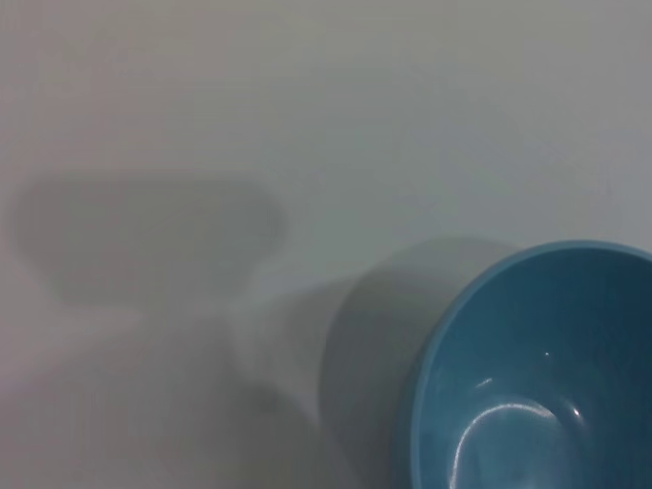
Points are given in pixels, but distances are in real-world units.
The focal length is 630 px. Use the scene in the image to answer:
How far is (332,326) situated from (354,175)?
7.0 cm

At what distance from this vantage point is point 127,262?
0.241 meters

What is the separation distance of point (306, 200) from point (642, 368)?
5.76 inches

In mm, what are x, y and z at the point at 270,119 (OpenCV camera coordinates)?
(-25, -56, 281)

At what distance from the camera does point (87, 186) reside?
0.813 feet

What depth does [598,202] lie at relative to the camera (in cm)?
31.3

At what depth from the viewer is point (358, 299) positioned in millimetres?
261

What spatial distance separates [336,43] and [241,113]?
6.4cm

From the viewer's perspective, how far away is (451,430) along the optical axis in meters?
0.242

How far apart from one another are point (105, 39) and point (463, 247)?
0.181 meters

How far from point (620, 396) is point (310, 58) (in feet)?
0.649

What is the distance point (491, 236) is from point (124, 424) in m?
0.175

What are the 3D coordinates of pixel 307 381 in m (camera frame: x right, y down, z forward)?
(-0.007, 0.053, 0.244)

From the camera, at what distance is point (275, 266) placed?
25.6cm

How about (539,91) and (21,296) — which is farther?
(539,91)

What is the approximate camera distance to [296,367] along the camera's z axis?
24.4cm

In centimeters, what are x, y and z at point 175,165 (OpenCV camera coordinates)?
(-6.2, -3.3, 26.1)

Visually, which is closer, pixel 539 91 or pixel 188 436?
pixel 188 436

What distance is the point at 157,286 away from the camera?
241mm

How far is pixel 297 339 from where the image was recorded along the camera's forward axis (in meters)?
0.248
